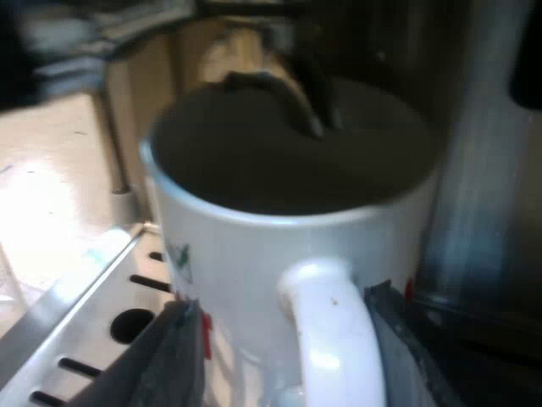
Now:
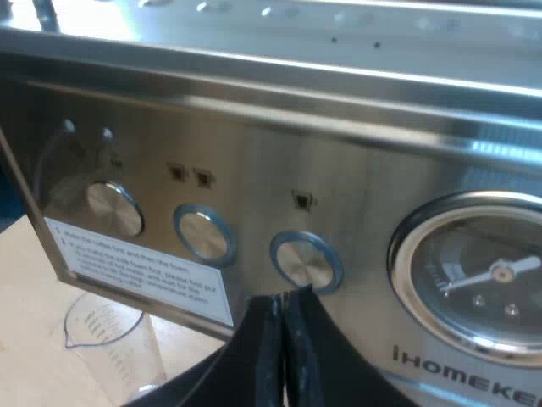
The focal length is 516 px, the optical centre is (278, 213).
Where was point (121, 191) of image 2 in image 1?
out of view
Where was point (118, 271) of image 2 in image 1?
out of view
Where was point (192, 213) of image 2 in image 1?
out of view
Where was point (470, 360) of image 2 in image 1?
out of view
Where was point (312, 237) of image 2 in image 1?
out of view
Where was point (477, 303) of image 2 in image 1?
out of view
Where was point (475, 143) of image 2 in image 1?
out of view
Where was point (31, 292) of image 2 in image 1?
out of view
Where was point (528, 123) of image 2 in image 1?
out of view
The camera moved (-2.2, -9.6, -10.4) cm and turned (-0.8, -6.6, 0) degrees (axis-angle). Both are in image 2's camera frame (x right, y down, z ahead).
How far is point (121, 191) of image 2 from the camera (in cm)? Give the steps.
Same point in image 1: out of view, so can't triangulate
Depth: about 14.6 cm
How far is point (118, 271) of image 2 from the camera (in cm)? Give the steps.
Same point in image 1: out of view, so can't triangulate
Depth: about 17.5 cm
